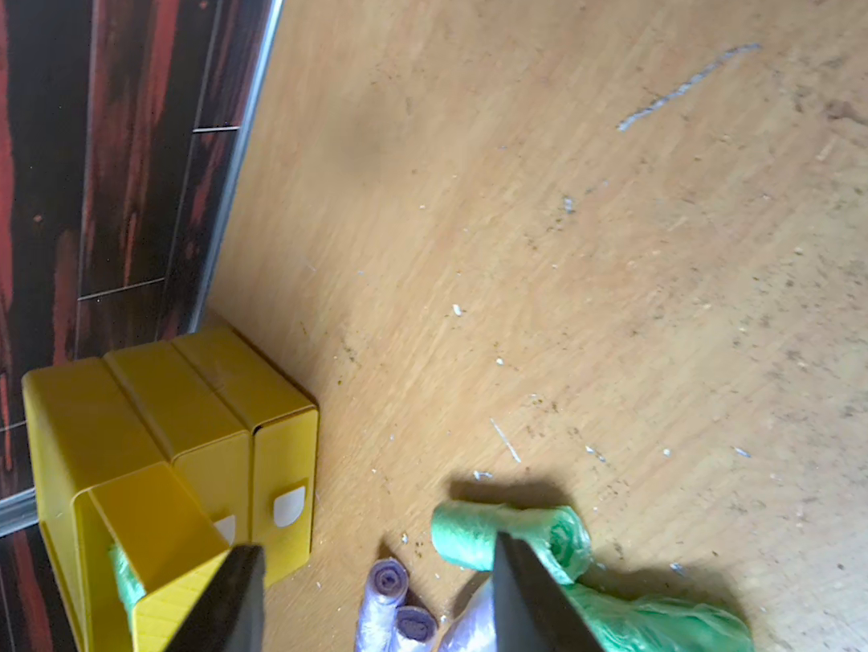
Input: The distance from the gripper fingertips to the green roll located at x=463, y=524 is what? No need to be exact. Write numbers in words.
Output: Thirty centimetres
